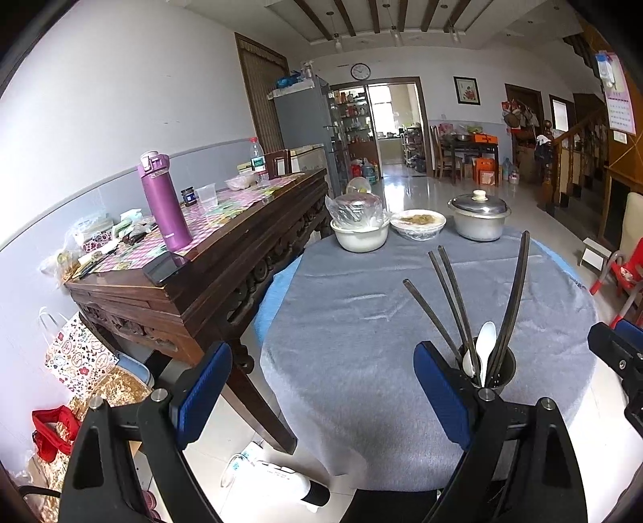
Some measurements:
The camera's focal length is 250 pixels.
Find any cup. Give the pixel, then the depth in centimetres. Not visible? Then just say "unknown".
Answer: (498, 370), 23.5 cm
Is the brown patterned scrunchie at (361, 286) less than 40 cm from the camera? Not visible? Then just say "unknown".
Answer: unknown
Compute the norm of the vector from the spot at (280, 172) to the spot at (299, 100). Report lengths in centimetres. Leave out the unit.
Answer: 181.5
